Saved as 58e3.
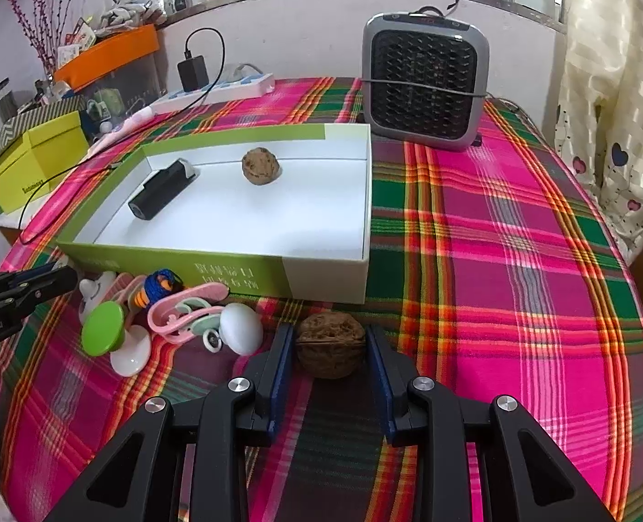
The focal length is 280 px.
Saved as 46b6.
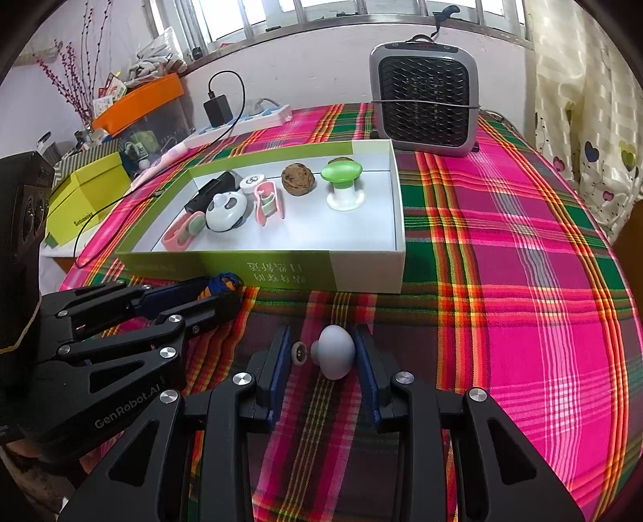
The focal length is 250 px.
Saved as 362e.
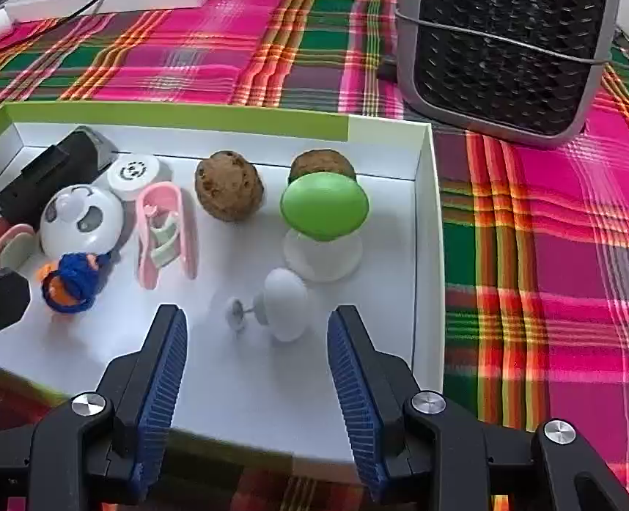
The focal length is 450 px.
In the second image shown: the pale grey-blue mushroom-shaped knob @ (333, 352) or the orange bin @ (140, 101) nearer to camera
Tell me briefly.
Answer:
The pale grey-blue mushroom-shaped knob sits closer.
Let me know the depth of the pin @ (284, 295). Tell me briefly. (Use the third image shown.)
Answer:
The pin @ (284, 295) sits about 161 mm away.
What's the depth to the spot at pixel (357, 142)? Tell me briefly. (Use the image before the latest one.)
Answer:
Somewhere near 209 mm.
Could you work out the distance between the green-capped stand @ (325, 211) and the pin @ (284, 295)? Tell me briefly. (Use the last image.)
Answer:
That's roughly 34 mm.
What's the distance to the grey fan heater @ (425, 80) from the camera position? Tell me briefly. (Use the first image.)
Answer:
Estimated at 197 mm.
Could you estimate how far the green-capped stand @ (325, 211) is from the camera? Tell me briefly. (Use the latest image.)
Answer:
166 mm from the camera.
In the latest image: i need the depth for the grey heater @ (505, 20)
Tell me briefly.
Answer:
Its depth is about 184 mm.
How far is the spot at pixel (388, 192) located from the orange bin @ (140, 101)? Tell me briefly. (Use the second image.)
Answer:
Just about 606 mm.
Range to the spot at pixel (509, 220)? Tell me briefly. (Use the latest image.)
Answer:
The depth is 204 mm.
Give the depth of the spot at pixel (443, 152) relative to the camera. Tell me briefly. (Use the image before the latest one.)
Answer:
Roughly 227 mm from the viewpoint.
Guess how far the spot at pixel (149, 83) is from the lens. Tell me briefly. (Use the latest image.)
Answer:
277 mm.
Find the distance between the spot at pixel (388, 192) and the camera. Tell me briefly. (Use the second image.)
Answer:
Around 202 mm.
